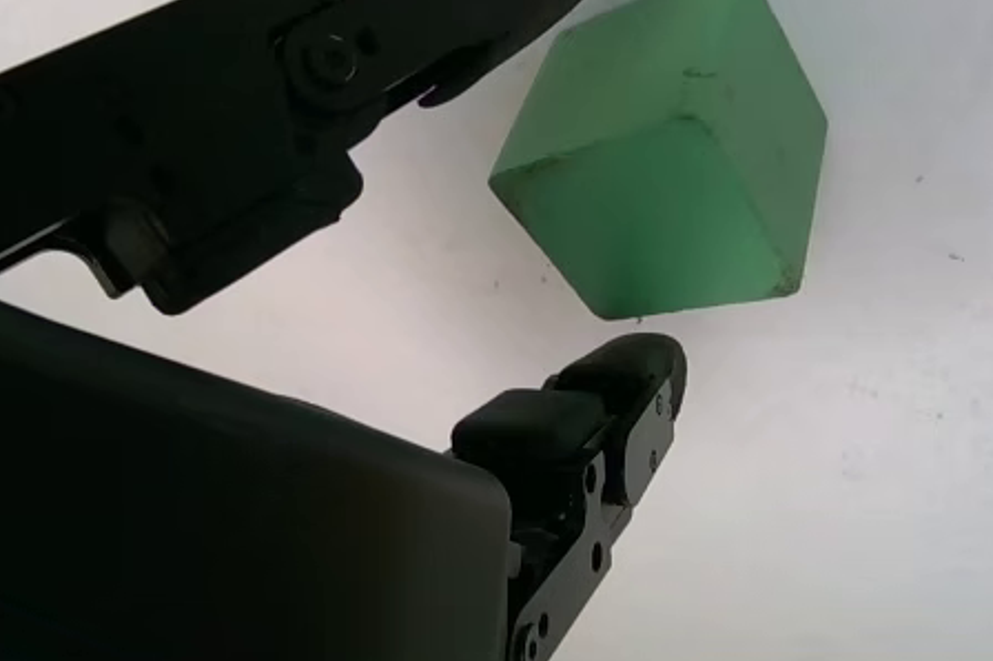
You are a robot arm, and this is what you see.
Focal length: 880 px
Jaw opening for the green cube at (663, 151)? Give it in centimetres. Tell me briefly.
The breadth of the green cube at (663, 151) is about 6.8 cm.
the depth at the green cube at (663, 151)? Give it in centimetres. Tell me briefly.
Looking through the camera, the green cube at (663, 151) is about 15.3 cm away.
